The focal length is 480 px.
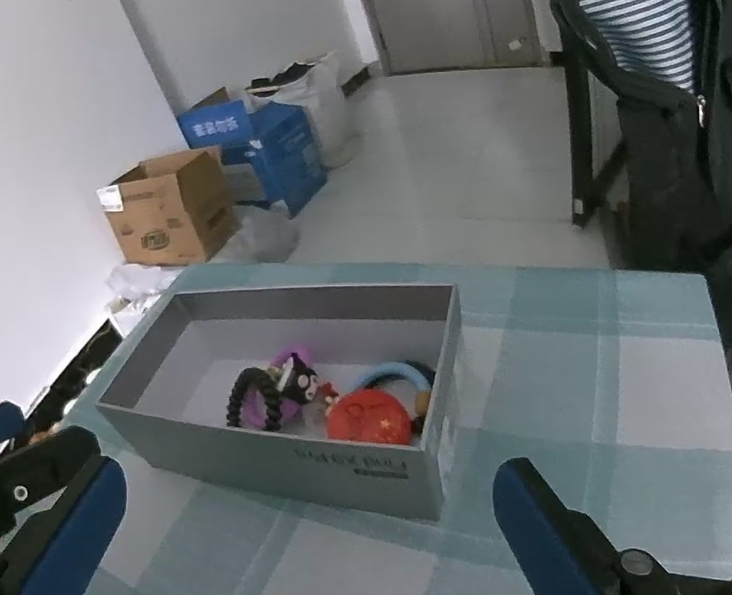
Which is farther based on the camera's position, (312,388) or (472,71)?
(472,71)

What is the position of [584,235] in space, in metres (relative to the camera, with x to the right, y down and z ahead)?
(0.497, -0.144, 0.994)

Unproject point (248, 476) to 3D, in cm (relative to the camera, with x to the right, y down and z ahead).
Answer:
(-5.7, 8.9, 22.0)

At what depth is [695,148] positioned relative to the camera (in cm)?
28.9

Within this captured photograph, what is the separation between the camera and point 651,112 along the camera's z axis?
30.4cm

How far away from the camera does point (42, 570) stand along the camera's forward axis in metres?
0.057

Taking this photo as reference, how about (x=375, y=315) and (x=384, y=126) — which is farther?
(x=384, y=126)

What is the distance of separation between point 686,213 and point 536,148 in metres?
1.147

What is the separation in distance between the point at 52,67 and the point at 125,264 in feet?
1.780

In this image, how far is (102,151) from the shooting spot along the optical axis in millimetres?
1026

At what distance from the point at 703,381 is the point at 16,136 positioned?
120.9cm

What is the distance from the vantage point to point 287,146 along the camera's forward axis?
1.300m

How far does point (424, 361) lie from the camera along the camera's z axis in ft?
0.872

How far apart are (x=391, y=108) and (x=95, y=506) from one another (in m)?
2.053

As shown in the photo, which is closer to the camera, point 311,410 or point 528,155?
point 311,410

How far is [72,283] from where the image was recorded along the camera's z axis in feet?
3.247

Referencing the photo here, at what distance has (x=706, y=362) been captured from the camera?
219 millimetres

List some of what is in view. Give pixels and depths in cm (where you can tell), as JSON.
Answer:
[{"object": "bracelets", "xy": [261, 389]}, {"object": "box", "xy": [299, 462], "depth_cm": 19.3}]
